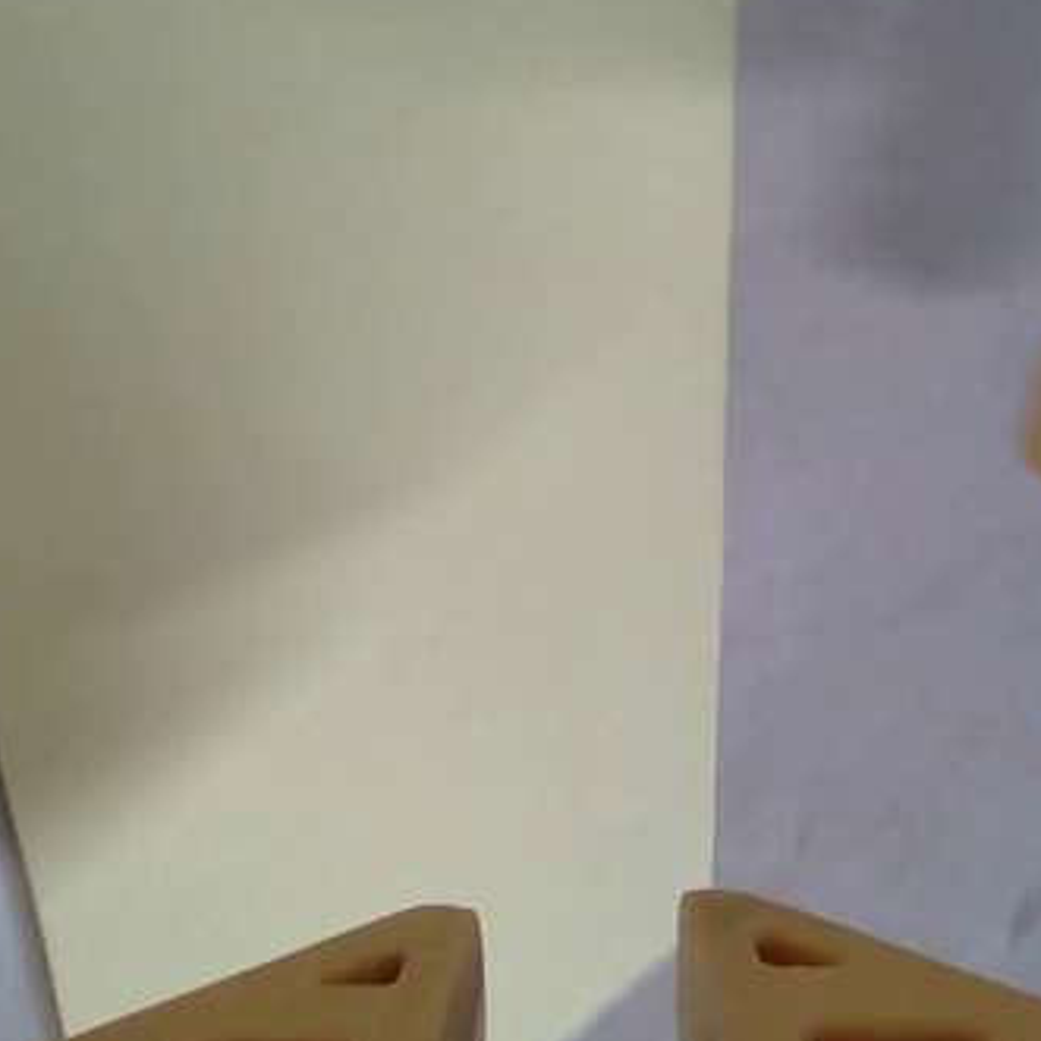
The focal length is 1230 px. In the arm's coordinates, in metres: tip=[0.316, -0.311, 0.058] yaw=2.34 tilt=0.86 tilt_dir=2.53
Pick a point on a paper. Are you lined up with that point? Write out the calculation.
Paper: pixel (322, 325)
Spot straight below the gripper: (260, 768)
Offset right in the image ≈ 0.009 m
Offset up in the image ≈ 0.043 m
Image right, in the arm's axes = (cos(yaw), sin(yaw)) = (cos(2.34), sin(2.34)) = (-0.696, 0.718)
Image up, in the arm's axes = (-sin(yaw), cos(yaw)) = (-0.718, -0.696)
Move = offset right × image right + offset up × image up = 0.009 × (-0.696, 0.718) + 0.043 × (-0.718, -0.696) = (-0.037, -0.023) m
New position = tip + move = (0.316, -0.311) + (-0.037, -0.023) = (0.279, -0.334) m
Distance to move = √((-0.037)² + (-0.023)²) = 0.044 m
Lined up (within 0.02 m)? 0.044 ≥ 0.02, so no
